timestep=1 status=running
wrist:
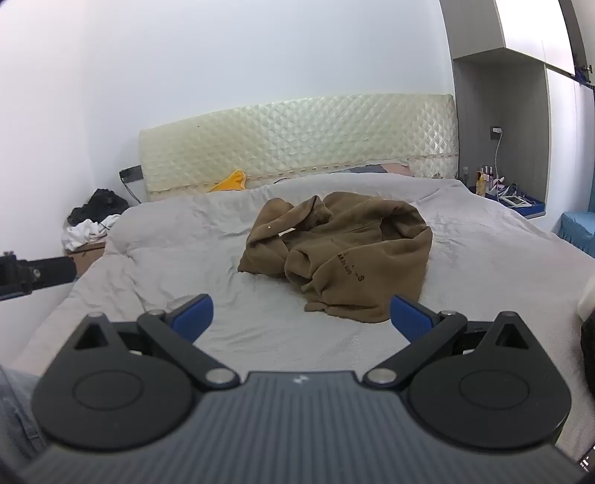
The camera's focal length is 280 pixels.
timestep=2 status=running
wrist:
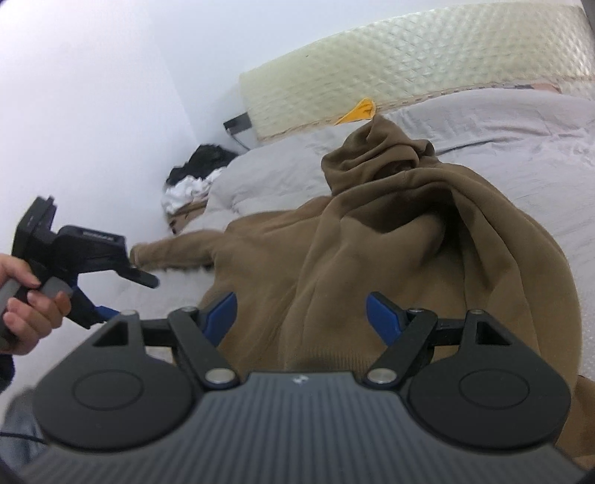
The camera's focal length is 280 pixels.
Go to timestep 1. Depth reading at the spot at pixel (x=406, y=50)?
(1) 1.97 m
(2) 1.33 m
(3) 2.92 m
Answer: 2
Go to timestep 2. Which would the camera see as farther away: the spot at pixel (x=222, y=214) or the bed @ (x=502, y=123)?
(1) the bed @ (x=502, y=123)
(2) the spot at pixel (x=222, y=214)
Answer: 2
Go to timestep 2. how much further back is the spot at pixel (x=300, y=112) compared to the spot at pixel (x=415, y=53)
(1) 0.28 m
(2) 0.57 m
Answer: 1
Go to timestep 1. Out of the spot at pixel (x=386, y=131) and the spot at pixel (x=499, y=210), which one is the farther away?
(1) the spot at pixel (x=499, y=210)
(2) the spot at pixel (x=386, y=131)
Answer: 2
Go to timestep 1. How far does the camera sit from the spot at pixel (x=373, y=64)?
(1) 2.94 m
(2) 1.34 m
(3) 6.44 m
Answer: 2
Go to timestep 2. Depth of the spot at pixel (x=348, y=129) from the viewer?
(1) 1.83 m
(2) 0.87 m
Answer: 2
